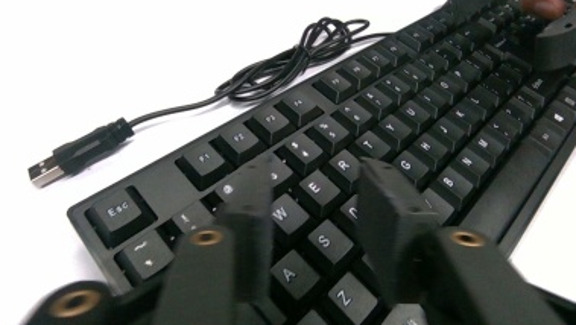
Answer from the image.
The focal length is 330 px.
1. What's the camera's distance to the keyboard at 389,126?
6.6 in.
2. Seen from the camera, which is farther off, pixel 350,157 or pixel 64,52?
Pixel 64,52.
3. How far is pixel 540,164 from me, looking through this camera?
6.6 in.
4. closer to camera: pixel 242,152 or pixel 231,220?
Pixel 231,220.
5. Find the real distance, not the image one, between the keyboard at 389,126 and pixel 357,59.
2.2 in.
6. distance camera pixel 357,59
7.9 in.
